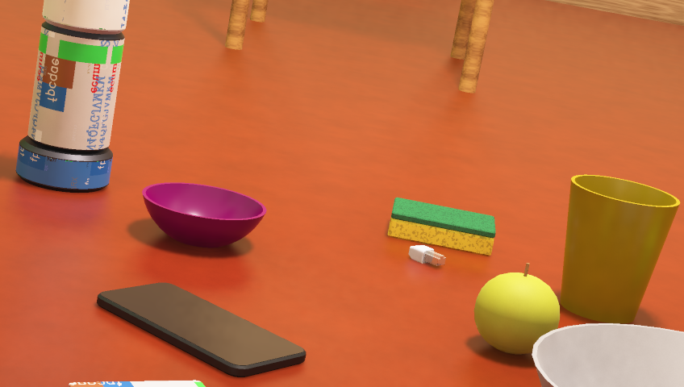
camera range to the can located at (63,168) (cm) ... 124.3
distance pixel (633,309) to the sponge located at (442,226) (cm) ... 20.6
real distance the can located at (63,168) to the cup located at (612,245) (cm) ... 48.4
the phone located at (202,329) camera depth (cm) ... 95.5
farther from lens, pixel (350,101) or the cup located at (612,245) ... pixel (350,101)
